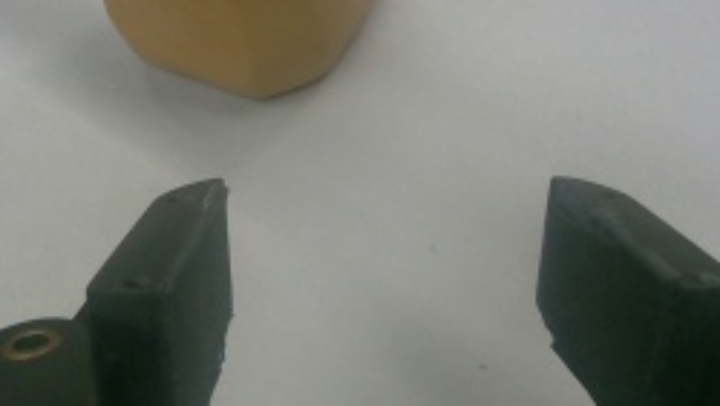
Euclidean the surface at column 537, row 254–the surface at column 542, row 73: 5.8 centimeters
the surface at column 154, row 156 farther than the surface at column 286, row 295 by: 2.4 centimeters
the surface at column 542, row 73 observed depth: 18.0 centimeters
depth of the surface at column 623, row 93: 17.5 centimeters
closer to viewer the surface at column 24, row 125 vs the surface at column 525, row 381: The surface at column 525, row 381
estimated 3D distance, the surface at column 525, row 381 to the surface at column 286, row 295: 5.8 centimeters
